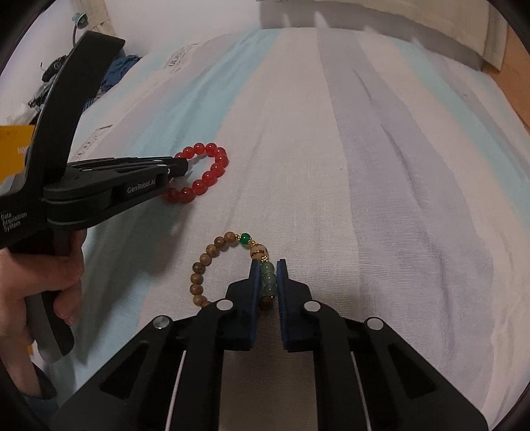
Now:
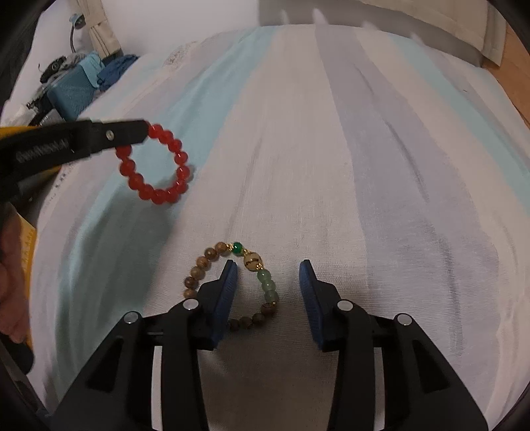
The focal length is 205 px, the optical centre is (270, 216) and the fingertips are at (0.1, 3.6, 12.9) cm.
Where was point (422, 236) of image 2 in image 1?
[416, 241]
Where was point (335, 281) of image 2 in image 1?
[329, 282]
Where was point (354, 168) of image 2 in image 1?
[350, 173]
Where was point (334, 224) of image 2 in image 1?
[327, 228]
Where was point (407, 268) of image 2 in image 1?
[401, 273]
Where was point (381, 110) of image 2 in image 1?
[379, 115]
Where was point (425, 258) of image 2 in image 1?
[419, 264]
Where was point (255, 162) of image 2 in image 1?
[254, 163]
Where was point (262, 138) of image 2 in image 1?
[261, 140]
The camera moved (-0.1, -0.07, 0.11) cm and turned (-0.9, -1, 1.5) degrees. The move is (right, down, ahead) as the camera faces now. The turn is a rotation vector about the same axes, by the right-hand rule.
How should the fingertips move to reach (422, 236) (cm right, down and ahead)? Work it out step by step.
In image 1: (416, 241)
Lens distortion: too large to triangulate
Depth ~ 12.4 cm
Right of the camera ~ 11.5 cm
Down from the camera ~ 1.5 cm
Offset = (right, down, depth) - fingertips = (11.5, 1.5, 12.4) - (0.1, 3.6, 12.9) = (11.4, -2.1, -0.5) cm
If I closed now, would that point be between the fingertips? no
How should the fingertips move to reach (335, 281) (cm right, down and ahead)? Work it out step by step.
In image 1: (329, 282)
Lens distortion: small
Without the rotation = (329, 282) rotated by (0.9, 1, -1.5) degrees = (334, 277)
Shift in y = 277 - 281 = -4 px, too small to triangulate
Depth ~ 11.7 cm
Right of the camera ~ 4.0 cm
Down from the camera ~ 4.0 cm
Offset = (right, down, depth) - fingertips = (4.0, 4.0, 11.7) - (0.1, 3.6, 12.9) = (3.9, 0.4, -1.2) cm
If I closed now, would that point be between the fingertips? maybe
